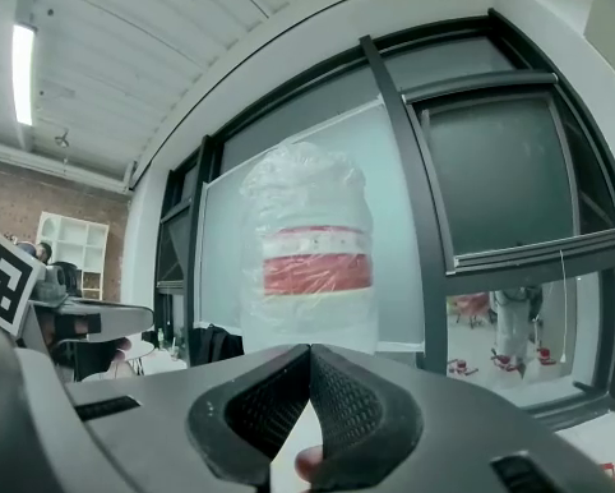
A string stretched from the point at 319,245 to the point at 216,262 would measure 134.7 cm.
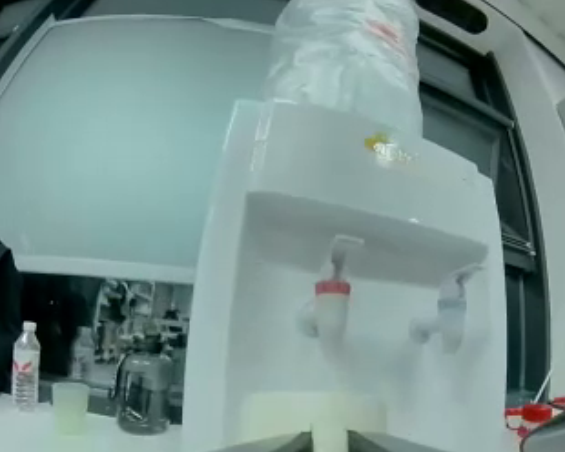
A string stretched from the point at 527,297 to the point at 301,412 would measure 145.8 cm.
